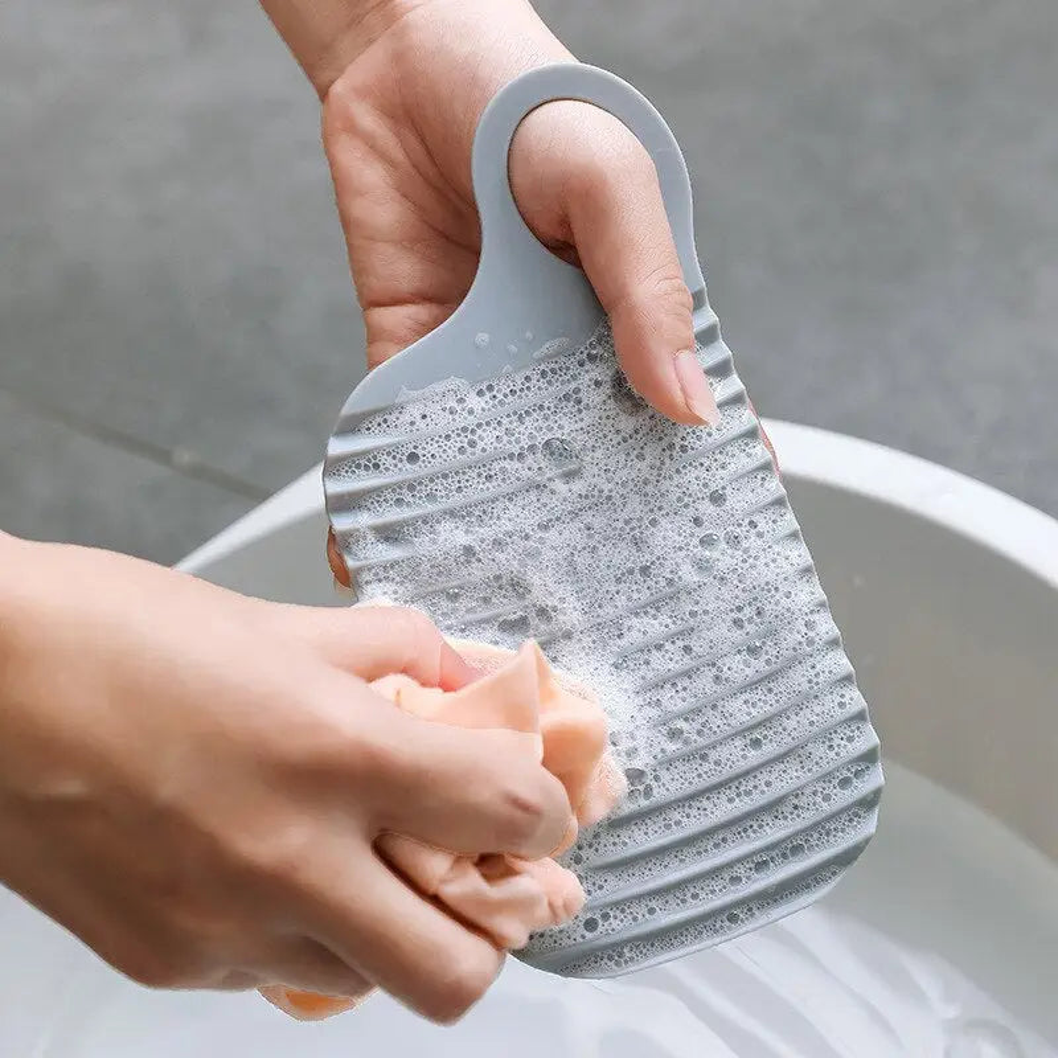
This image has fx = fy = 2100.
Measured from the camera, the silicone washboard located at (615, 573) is 50.5 cm away.
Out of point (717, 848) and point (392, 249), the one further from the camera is point (392, 249).
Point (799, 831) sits 50.4 cm from the camera.
